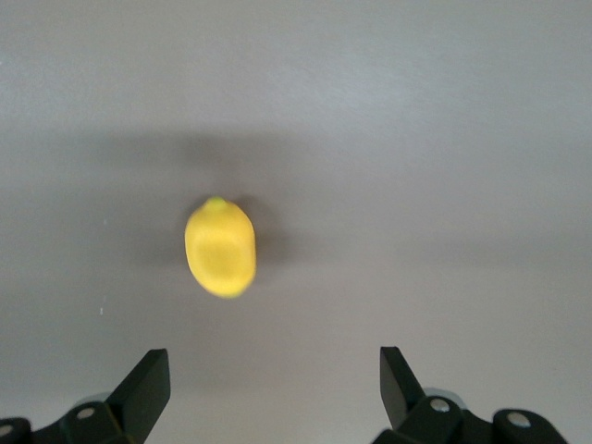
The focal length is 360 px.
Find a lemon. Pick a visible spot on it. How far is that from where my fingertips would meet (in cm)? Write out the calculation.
Where the fingertips would meet: pixel (274, 353), depth ~ 16.4 cm
Lemon: pixel (218, 230), depth ~ 30.1 cm
Forward = object depth - fingertip depth = 30.1 - 16.4 = 13.7 cm
Right of the fingertips ~ -5.6 cm
Down from the fingertips ~ -5.4 cm
Distance = sqrt(forward**2 + right**2 + down**2) = sqrt(13.7**2 + (-5.6)**2 + (-5.4)**2) = 15.8 cm
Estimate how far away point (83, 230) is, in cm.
34.6
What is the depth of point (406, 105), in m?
0.319
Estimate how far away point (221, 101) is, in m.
0.315
